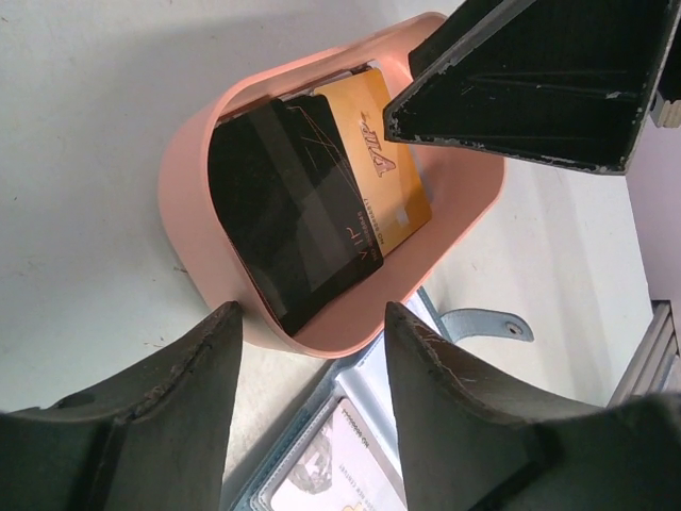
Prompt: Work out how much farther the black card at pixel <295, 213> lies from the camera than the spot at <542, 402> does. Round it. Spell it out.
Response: Twelve centimetres

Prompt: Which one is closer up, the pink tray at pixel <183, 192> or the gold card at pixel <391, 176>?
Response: The pink tray

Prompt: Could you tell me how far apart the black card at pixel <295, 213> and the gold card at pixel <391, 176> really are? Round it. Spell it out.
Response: Seven centimetres

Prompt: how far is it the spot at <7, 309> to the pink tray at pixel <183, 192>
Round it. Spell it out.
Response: Six centimetres

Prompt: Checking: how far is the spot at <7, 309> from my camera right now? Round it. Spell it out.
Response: Thirteen centimetres

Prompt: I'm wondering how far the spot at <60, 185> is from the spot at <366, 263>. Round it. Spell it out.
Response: Thirteen centimetres

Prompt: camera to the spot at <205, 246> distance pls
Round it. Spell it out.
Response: Fourteen centimetres

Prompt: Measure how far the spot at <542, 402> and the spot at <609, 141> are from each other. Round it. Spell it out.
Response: Eleven centimetres

